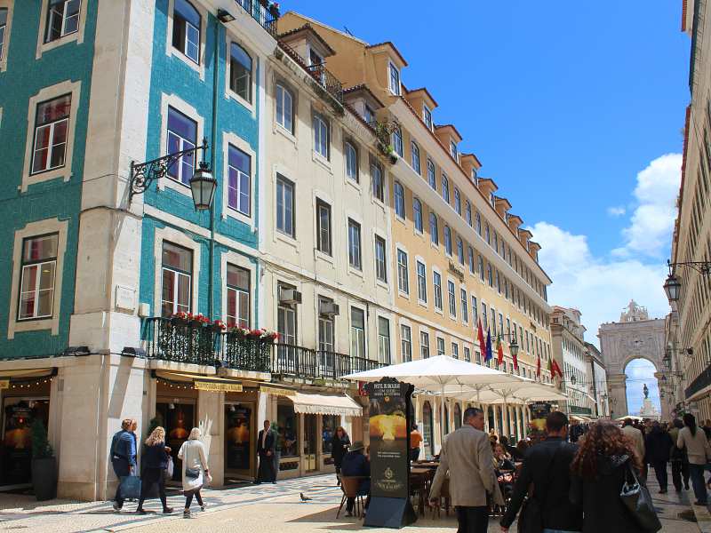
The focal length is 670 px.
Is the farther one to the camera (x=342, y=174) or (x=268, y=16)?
(x=342, y=174)

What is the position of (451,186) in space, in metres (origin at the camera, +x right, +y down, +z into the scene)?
(5.03, -4.23, 35.03)

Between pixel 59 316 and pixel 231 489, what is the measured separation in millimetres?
5261

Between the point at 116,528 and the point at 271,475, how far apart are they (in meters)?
6.84

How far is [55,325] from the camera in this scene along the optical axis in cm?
1345

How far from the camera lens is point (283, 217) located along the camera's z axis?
19.3 m

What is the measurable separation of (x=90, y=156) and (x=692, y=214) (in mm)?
29948

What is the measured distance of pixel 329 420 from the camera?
68.0 ft

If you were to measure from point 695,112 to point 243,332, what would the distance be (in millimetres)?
18577

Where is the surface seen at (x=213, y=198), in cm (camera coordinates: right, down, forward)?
(-343, -165, 1612)

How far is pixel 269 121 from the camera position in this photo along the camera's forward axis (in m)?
19.1

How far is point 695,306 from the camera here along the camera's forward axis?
1449 inches

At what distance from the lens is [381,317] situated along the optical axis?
24.8m

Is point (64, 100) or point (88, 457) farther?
point (64, 100)

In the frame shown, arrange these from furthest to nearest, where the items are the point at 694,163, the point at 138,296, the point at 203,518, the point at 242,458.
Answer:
the point at 694,163, the point at 242,458, the point at 138,296, the point at 203,518

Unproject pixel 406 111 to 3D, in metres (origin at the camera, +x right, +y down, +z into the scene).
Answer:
(2.18, -6.61, 28.36)

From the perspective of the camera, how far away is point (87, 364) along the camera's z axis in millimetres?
12664

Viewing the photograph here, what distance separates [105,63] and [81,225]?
364 cm

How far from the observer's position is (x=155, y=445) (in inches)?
425

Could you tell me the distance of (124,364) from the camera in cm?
1286

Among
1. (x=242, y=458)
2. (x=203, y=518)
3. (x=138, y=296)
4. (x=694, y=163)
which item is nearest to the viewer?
(x=203, y=518)

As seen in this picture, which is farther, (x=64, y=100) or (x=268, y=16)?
(x=268, y=16)

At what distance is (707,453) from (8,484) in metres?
13.8
